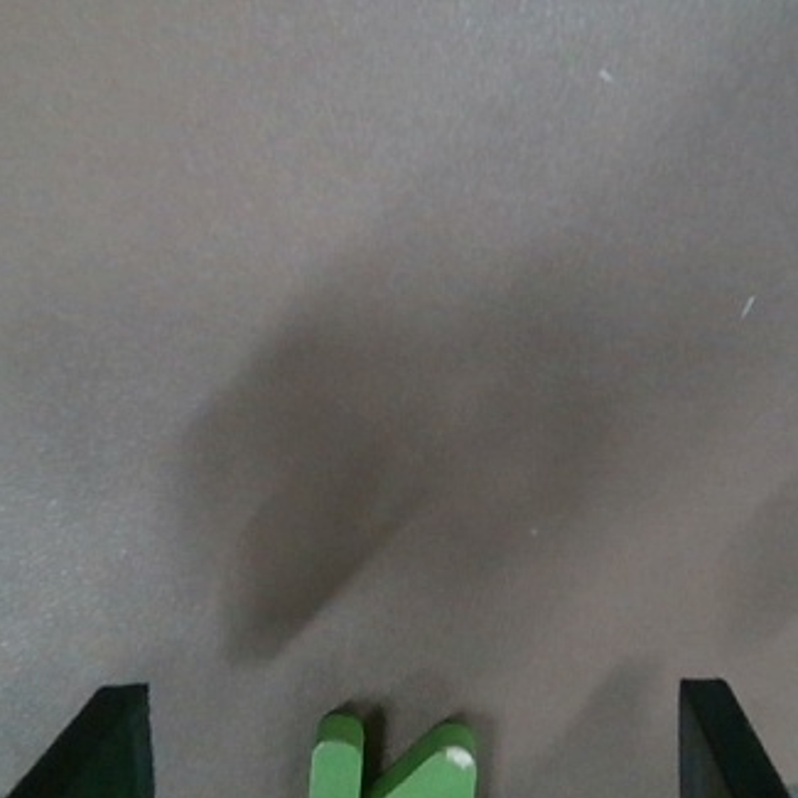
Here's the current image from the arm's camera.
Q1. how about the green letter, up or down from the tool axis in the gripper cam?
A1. Down.

